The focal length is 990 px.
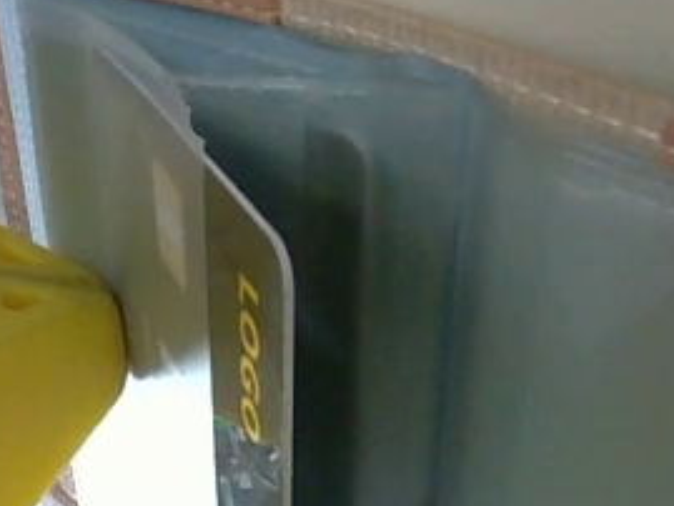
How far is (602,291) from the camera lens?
0.280ft

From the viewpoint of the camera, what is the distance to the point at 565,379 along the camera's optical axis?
0.092 m

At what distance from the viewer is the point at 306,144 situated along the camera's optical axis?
0.317ft

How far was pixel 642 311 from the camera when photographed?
84 mm

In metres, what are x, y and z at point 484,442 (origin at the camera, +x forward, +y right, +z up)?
(0.101, 0.015, -0.019)

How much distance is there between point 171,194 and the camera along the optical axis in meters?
0.100

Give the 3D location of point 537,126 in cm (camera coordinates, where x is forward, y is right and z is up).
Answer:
(8.4, 1.6, 1.1)

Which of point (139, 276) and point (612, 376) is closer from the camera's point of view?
point (612, 376)

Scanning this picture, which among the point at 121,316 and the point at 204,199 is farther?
the point at 121,316

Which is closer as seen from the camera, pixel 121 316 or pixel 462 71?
pixel 462 71

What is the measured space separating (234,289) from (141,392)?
0.154ft

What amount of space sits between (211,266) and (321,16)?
27mm

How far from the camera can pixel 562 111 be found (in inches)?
3.24

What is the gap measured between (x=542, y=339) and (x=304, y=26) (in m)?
0.039

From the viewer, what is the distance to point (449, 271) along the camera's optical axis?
9.6 cm

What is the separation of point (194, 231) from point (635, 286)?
0.132 ft

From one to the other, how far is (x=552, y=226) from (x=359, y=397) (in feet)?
0.102

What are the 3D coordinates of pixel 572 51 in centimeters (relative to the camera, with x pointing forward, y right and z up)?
(8.2, 1.9, 1.6)

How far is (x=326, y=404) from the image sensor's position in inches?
4.24

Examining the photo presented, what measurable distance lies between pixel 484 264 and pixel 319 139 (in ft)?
0.065

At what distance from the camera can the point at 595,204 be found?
0.269 ft
